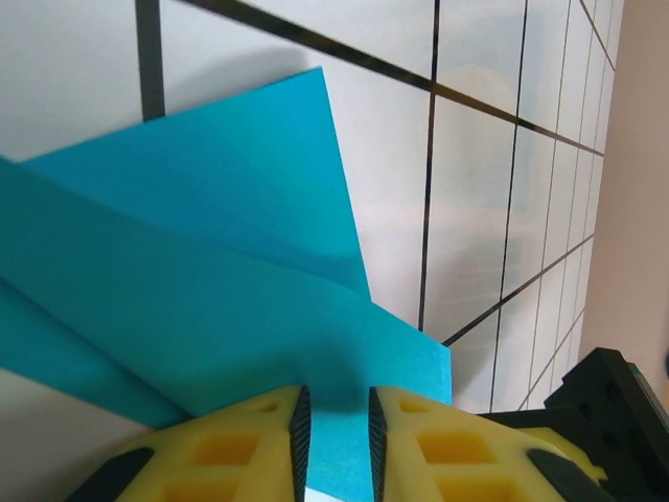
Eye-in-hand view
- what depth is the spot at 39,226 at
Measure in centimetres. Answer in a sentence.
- The spot at 39,226 appears at a camera distance of 5.4 centimetres.
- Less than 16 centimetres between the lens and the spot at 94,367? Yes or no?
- yes
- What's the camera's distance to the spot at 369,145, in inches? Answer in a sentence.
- The camera sees the spot at 369,145 at a depth of 4.5 inches.
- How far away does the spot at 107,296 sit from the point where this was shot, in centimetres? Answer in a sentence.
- Measured from the camera, the spot at 107,296 is 6.1 centimetres away.
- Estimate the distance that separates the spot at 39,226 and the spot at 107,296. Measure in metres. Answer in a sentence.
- A string stretched from the spot at 39,226 to the spot at 107,296 would measure 0.013 metres.
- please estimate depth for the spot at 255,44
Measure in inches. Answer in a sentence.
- From the viewpoint of this photo, the spot at 255,44 is 3.2 inches away.
